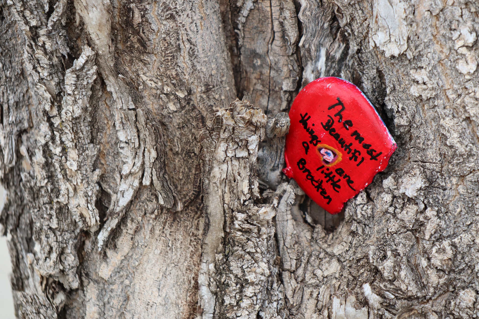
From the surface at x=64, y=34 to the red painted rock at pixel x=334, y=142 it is 6 inches.
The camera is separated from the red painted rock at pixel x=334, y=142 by 7 inches.
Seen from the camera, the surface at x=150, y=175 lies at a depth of 8 inches.
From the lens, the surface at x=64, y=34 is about 7 inches away.
